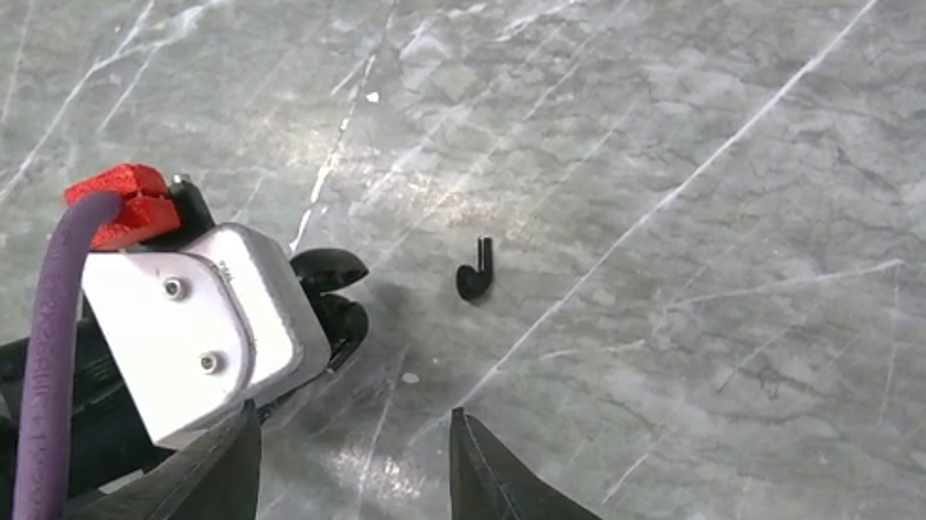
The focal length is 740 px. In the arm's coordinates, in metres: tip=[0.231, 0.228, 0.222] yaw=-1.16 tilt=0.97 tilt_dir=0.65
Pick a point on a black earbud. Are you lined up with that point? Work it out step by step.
Black earbud: at (473, 281)
Spot straight below the gripper: (516, 401)
Gap right in the image: about -0.018 m
Gap up in the image: about 0.056 m
Image right, in the arm's axes = (cos(yaw), sin(yaw)) = (cos(-1.16), sin(-1.16)) = (0.399, -0.917)
Image up, in the arm's axes = (-sin(yaw), cos(yaw)) = (0.917, 0.399)
Move = gap right * image right + gap up * image up = -0.018 * (0.399, -0.917) + 0.056 * (0.917, 0.399) = (0.044, 0.039) m
New position = tip + move = (0.231, 0.228) + (0.044, 0.039) = (0.275, 0.267) m
Distance to move = sqrt(0.044^2 + 0.039^2) = 0.059 m
Lined up (within 0.02 m)? 0.059 >= 0.02, so no
